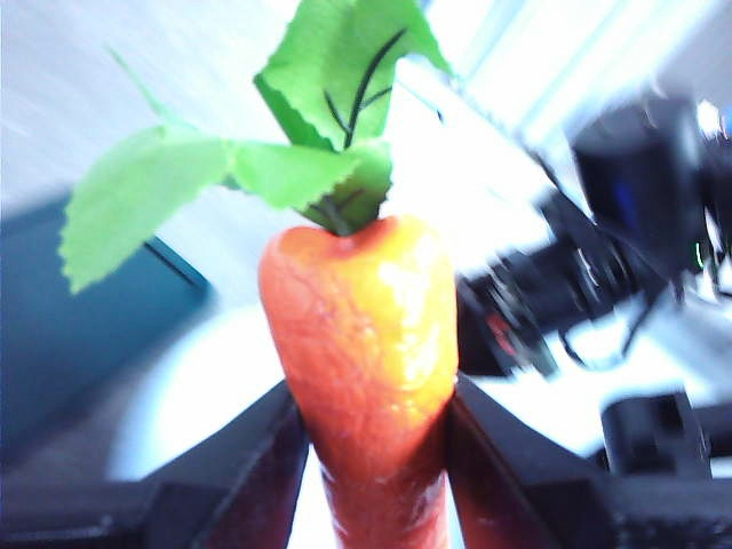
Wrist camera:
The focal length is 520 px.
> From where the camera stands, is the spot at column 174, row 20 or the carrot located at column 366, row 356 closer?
The carrot located at column 366, row 356.
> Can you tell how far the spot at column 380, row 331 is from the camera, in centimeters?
About 8.9 cm.
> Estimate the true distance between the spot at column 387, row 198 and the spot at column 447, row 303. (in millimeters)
About 24 mm.
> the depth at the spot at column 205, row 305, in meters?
About 0.445 m.
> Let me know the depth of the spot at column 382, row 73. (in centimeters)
About 8.3 cm.
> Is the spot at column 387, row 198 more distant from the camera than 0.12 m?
Nope.
